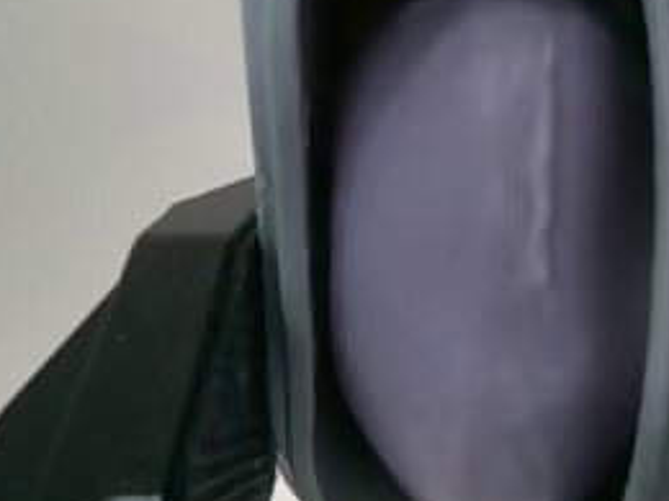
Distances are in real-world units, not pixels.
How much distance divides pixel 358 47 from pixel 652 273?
0.078 ft

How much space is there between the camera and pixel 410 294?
0.209 ft

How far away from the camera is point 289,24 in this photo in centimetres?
6.5

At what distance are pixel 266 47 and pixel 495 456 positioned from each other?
0.03 m

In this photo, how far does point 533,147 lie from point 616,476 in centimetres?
2.5

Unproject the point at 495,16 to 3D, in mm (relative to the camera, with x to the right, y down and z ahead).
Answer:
(10, -14, 59)

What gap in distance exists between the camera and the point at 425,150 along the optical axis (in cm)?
6.1

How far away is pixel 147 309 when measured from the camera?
6.7cm

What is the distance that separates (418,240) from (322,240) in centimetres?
1.1

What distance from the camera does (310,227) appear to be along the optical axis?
0.232 ft

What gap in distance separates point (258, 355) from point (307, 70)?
0.02 m

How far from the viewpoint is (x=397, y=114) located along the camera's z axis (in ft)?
0.20

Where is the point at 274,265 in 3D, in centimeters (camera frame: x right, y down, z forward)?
(-0.4, 0.1, 7.3)

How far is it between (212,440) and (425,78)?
0.084 feet

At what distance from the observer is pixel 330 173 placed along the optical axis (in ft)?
0.23

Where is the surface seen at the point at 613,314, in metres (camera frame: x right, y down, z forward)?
(0.017, 0.004, 0.061)

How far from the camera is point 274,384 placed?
0.08 metres

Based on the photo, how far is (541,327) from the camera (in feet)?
0.20
